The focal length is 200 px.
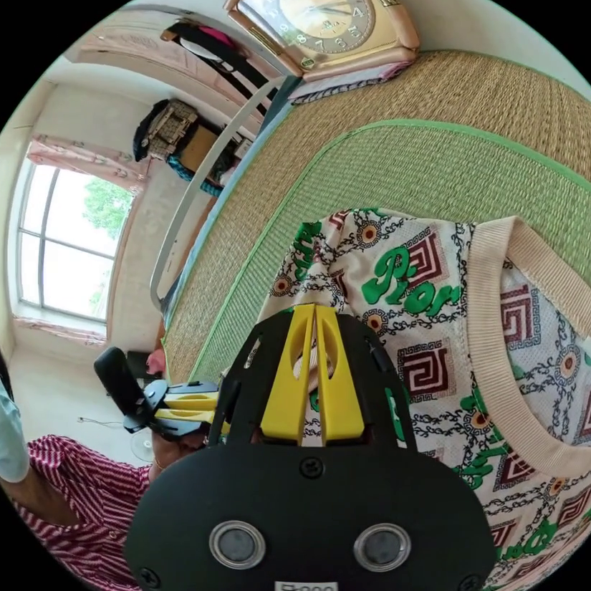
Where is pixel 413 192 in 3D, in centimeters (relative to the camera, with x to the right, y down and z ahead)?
(13.0, -12.0, 19.0)

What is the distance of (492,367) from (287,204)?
371 millimetres

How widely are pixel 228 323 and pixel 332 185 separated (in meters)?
0.32

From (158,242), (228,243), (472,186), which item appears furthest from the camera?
(158,242)

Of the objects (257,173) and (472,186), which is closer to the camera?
(472,186)

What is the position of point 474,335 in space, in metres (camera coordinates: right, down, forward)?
(0.136, 0.028, 0.115)

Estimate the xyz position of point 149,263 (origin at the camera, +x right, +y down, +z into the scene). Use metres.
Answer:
(-2.145, -0.496, 2.576)

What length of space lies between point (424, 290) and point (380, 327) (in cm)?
5.3

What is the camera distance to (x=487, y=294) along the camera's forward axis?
4.50 inches

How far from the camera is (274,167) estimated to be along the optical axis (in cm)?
44.1

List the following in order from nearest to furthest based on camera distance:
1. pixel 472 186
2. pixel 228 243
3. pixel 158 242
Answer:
pixel 472 186 < pixel 228 243 < pixel 158 242

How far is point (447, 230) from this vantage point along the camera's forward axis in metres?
0.15

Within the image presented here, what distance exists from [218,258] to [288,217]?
0.26 metres

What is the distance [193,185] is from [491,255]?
806mm

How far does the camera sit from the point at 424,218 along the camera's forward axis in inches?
6.95

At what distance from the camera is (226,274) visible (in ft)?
1.51

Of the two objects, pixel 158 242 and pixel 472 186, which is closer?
pixel 472 186

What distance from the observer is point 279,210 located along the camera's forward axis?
0.36m

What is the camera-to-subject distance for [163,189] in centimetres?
205.2

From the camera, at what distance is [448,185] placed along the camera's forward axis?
0.530 ft

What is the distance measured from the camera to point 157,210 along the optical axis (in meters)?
2.19

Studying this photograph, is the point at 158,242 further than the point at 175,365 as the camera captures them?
Yes

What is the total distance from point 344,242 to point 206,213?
2.78 metres
